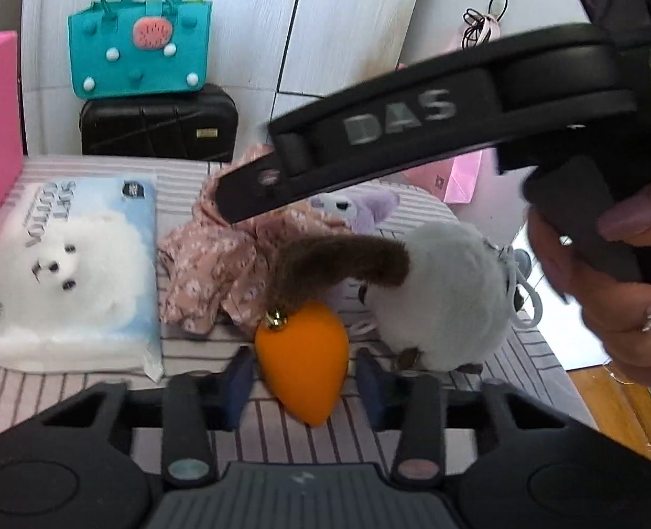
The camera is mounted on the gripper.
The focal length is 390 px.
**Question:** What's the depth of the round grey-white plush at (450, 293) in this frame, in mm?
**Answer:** The depth is 164 mm.

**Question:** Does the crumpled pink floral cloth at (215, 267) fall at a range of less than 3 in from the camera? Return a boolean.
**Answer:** False

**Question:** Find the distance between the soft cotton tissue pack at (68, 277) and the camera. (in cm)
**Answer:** About 15.3 cm.

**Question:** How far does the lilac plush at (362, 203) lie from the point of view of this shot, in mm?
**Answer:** Roughly 245 mm.

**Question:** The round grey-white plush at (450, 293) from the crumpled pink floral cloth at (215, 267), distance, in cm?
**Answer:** They're about 10.0 cm apart.

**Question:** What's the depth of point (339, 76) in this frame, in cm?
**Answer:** Roughly 102.6 cm.

